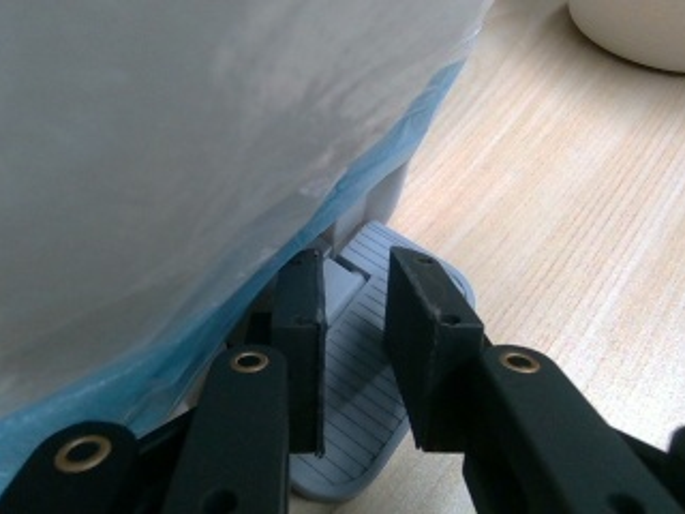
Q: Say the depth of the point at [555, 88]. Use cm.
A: Approx. 20.2 centimeters
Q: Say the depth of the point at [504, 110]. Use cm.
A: Approx. 19.1 centimeters
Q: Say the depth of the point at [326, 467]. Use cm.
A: Approx. 10.0 centimeters
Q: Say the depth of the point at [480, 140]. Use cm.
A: Approx. 17.9 centimeters
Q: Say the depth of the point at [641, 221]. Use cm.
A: Approx. 15.7 centimeters
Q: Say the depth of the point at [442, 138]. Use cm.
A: Approx. 17.9 centimeters
